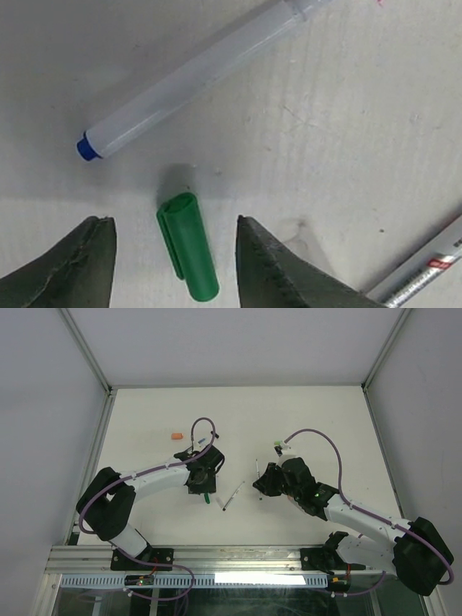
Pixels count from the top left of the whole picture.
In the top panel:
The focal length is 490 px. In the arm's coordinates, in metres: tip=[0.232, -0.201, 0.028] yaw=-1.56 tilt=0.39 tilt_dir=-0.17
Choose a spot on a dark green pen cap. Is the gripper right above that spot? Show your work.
Dark green pen cap: pixel (188, 246)
Spot straight below the gripper: (172, 214)
Error right in the image ≈ 0.005 m
Error up in the image ≈ -0.013 m
Image right, in the arm's axes = (cos(yaw), sin(yaw)) = (cos(-1.56), sin(-1.56)) = (0.011, -1.000)
Image up, in the arm's axes = (-sin(yaw), cos(yaw)) = (1.000, 0.011)
Move = error right × image right + error up × image up = 0.005 × (0.011, -1.000) + (-0.013) × (1.000, 0.011) = (-0.013, -0.005) m
Goal = tip + move = (0.232, -0.201) + (-0.013, -0.005) = (0.219, -0.206) m
Distance to move = √((-0.013)² + (-0.005)²) = 0.014 m
Lined up (within 0.02 m)? 0.014 < 0.02, so yes
